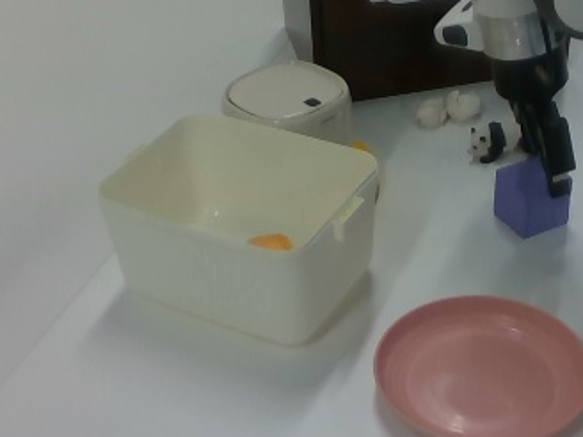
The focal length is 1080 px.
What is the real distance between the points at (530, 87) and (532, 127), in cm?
5.3
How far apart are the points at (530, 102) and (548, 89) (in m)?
0.02
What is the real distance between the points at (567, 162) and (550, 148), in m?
0.03
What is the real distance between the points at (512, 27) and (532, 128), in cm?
12.8
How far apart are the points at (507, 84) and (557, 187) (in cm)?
12.4
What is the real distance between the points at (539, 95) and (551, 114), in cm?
2.6
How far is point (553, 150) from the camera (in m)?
1.07
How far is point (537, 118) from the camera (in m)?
1.09
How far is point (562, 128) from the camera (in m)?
1.06
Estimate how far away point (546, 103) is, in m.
1.08
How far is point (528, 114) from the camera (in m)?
1.11
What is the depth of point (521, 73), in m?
1.06
